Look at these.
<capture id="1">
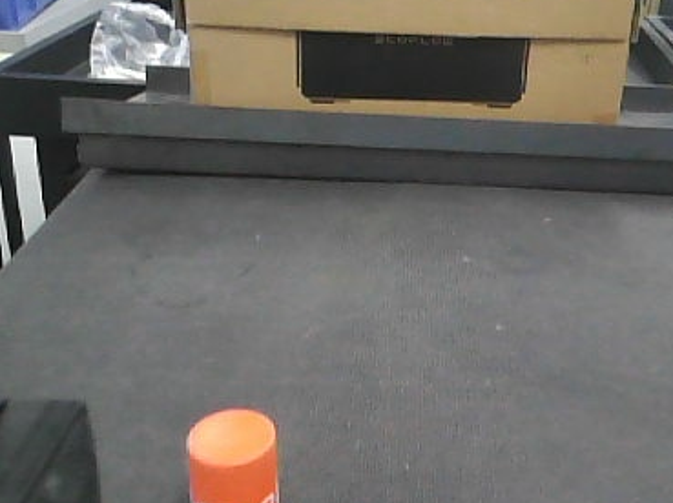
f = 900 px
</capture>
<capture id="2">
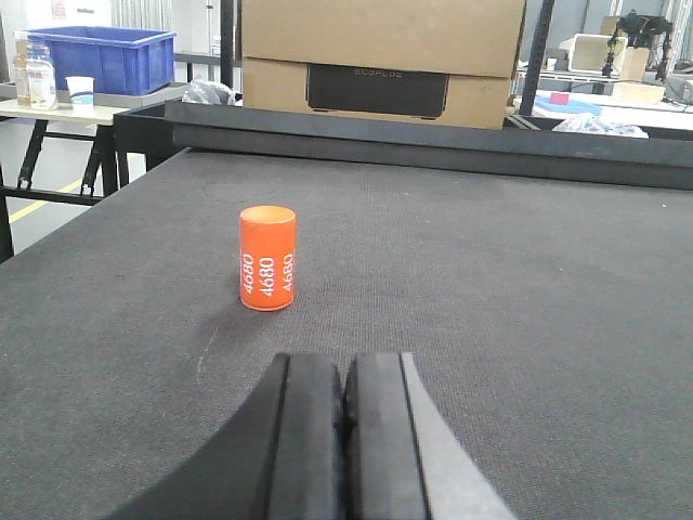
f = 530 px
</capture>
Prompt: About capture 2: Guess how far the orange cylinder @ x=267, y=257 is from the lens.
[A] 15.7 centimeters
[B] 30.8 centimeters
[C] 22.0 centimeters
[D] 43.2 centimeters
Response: [D]

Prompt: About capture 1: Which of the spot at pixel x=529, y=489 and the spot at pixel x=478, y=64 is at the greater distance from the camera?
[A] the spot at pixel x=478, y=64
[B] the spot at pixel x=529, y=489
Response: [A]

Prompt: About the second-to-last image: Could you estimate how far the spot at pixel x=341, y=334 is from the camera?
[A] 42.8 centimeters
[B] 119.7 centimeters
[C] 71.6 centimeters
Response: [C]

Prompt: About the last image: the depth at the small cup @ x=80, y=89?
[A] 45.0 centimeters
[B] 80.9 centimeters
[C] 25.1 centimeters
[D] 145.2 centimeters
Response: [D]

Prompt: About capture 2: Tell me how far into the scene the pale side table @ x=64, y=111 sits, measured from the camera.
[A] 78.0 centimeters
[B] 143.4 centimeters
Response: [B]

